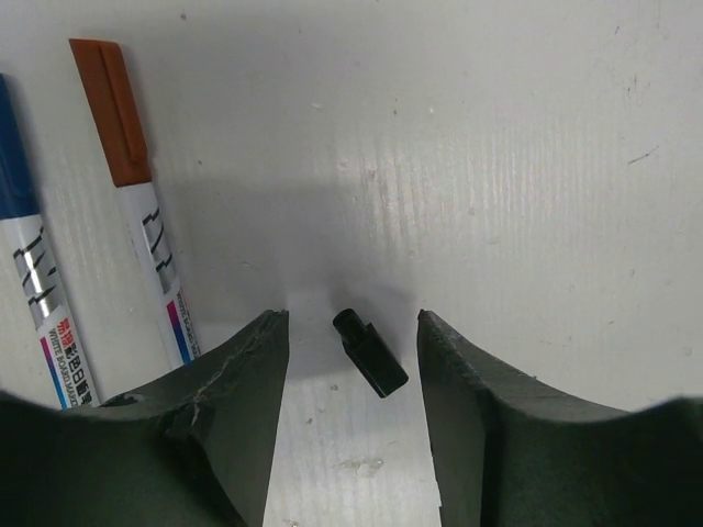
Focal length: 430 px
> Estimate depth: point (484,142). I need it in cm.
15 centimeters
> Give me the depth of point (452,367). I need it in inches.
4 inches
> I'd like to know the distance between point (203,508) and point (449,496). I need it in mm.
55 millimeters
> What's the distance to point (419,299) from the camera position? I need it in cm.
16 centimeters
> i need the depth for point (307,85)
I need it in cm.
14 centimeters
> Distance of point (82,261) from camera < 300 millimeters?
yep
